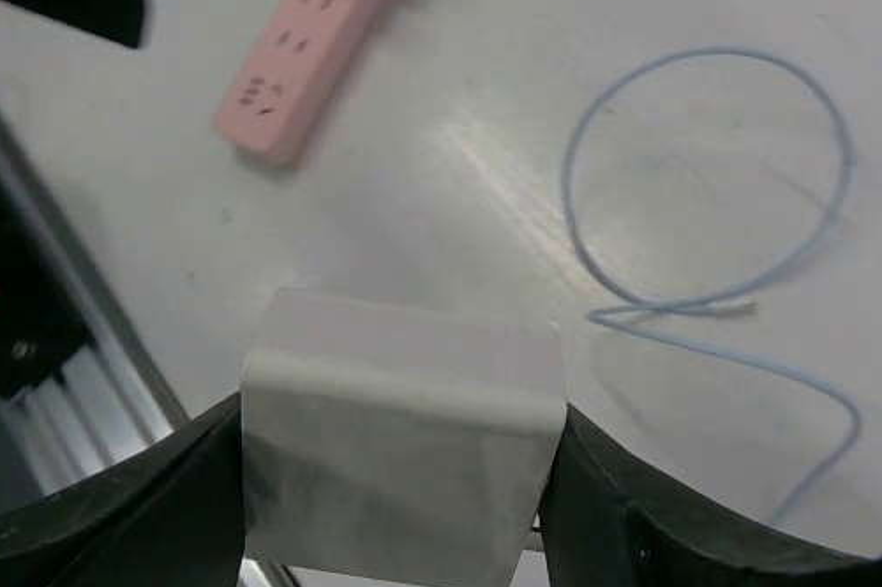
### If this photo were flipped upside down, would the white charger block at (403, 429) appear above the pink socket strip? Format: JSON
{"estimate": "yes"}

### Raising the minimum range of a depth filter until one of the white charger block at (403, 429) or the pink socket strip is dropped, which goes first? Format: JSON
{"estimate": "the white charger block"}

